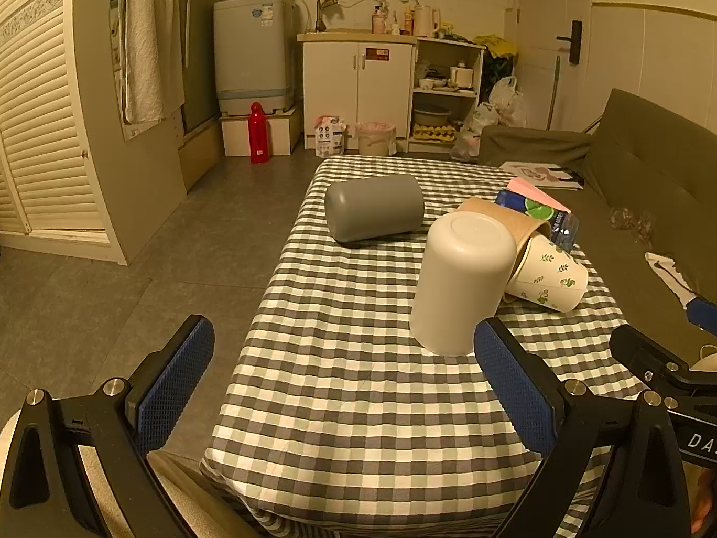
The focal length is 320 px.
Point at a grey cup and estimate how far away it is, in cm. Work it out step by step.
Pixel: (372, 208)
Edges: (369, 177), (380, 238)
Apparent size = √((380 - 369)² + (238 - 177)²) = 62 px
Real size ≈ 6.9 cm
Distance from the camera = focal length × real size / apparent size = 320 × 6.9 / 62 = 35.6 cm
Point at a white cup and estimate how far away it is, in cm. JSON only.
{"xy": [463, 283], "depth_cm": 20.3}
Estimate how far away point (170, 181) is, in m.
1.414
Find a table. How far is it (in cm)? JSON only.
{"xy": [355, 394], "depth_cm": 21.1}
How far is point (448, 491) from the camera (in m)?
0.142
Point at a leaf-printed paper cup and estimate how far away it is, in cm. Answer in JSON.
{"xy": [549, 280], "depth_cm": 24.6}
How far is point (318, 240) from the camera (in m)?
0.377
